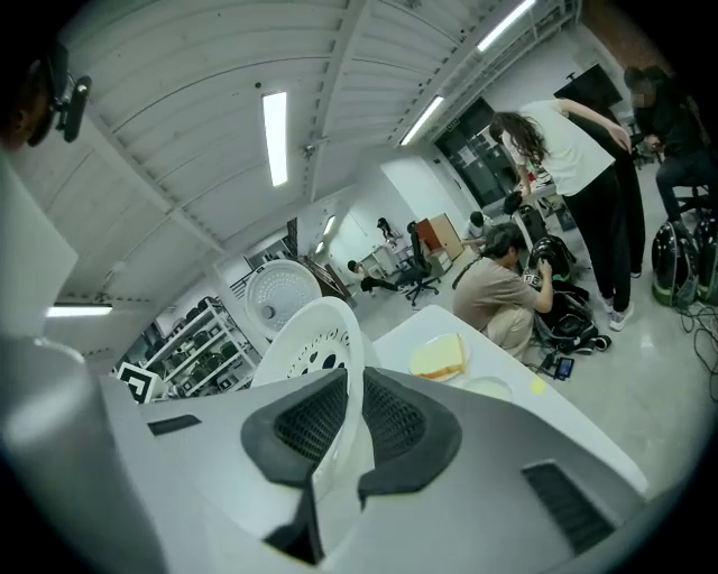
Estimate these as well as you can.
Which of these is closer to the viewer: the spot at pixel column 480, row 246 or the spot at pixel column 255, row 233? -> Pretty sure it's the spot at pixel column 480, row 246.
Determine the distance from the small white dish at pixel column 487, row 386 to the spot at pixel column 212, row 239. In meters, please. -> Around 3.38 m.
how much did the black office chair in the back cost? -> Can't tell from the photo.
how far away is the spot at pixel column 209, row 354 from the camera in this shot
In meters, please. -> 2.27 m.
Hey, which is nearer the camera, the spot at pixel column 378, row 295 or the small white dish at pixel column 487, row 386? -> It's the small white dish at pixel column 487, row 386.
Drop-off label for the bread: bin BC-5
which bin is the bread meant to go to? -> Bin BC-5
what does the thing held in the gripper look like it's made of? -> It looks like white plastic.
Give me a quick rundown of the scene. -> Wide fisheye view of a workshop or office space with a white ceiling and strip lights, seen from above a gripper. There's a white table with a slice of bread on it up front. Several people are around the room, including one crouching by some black bags and one bending over in a white top.
